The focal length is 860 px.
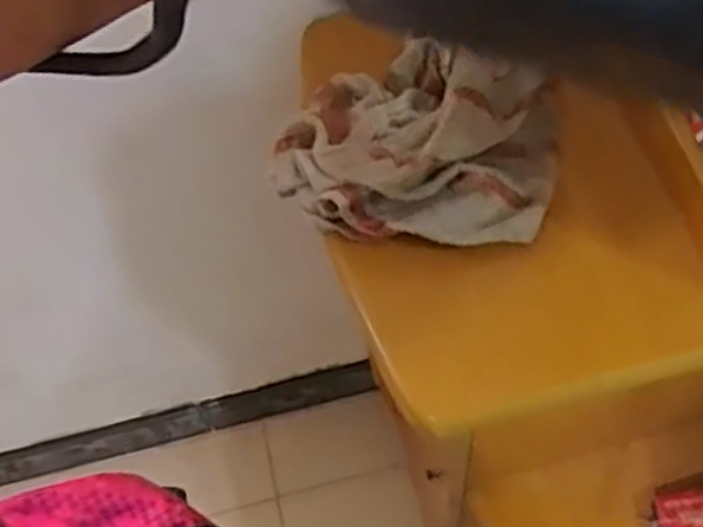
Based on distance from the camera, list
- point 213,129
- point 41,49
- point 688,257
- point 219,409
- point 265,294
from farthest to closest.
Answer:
point 219,409 → point 265,294 → point 213,129 → point 688,257 → point 41,49

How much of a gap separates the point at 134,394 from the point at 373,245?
0.772 m

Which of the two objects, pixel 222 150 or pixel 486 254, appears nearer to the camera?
pixel 486 254

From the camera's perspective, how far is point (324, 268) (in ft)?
3.623

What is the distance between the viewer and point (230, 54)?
752mm

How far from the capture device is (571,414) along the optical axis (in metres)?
0.737

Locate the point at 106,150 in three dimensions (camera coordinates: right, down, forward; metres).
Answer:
(-0.237, -0.109, 0.844)

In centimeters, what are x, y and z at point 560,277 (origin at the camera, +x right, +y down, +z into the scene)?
(14.5, 0.9, 59.4)

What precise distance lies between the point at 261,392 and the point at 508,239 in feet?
2.699

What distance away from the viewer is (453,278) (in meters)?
0.607

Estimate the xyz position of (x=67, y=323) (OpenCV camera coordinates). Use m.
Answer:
(-0.357, 0.075, 1.099)

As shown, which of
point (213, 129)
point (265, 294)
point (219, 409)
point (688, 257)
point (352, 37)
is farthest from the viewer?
point (219, 409)

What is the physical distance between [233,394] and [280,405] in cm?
8.6

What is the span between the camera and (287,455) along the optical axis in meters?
1.375

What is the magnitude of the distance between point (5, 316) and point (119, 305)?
0.135m

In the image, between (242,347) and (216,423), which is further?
(216,423)

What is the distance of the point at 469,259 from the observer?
0.601 metres

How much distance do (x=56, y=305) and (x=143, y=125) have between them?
0.360 m

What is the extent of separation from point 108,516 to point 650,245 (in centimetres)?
37.8

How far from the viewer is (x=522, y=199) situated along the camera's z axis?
0.594 metres

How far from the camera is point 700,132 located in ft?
1.800

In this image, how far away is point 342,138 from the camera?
0.610 m

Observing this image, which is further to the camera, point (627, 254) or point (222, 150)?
point (222, 150)
